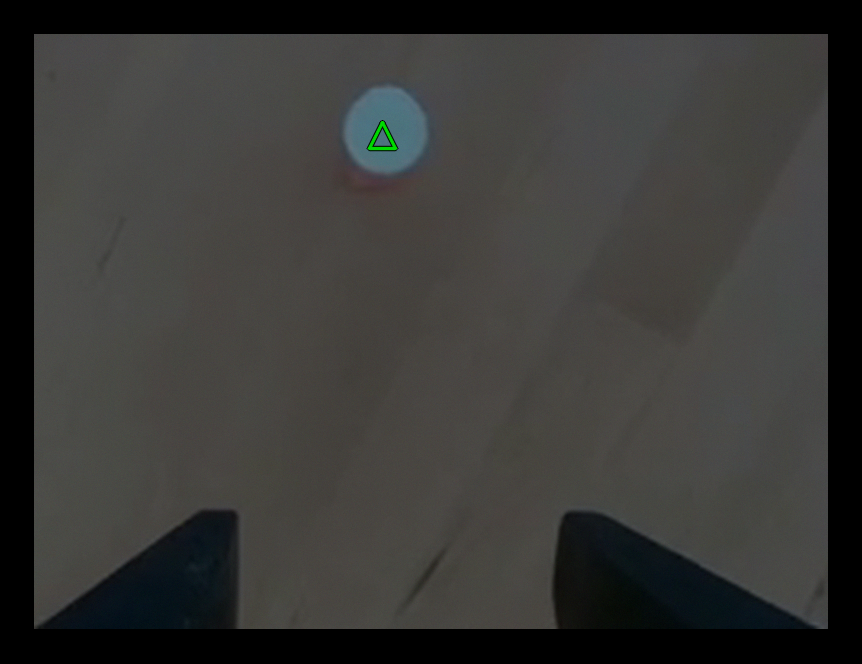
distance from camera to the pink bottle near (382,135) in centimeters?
Approximately 33.4 centimeters
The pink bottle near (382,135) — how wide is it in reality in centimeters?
Approximately 2.9 centimeters
